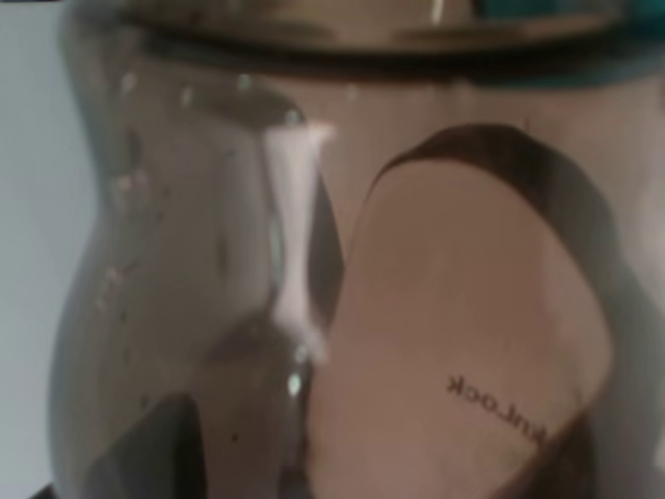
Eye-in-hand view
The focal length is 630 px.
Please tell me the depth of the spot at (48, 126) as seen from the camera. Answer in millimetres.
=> 329
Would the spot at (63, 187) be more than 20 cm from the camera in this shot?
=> yes
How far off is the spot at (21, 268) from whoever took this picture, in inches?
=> 12.7
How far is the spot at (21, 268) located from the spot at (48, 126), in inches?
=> 2.9
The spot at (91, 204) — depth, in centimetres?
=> 34.0
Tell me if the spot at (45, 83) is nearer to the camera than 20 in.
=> yes
